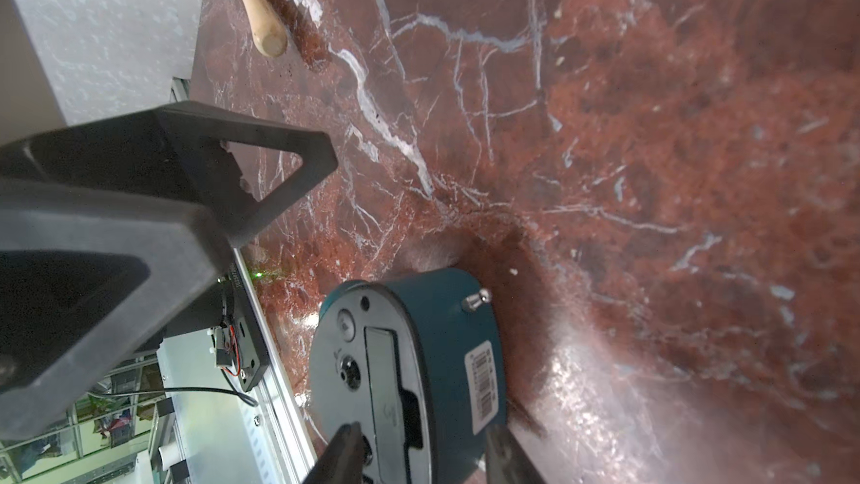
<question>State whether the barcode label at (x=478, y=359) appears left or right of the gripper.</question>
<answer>right</answer>
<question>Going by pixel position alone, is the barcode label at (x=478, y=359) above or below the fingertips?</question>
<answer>Above.</answer>
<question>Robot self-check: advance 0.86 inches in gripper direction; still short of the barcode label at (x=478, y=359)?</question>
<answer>Yep.</answer>
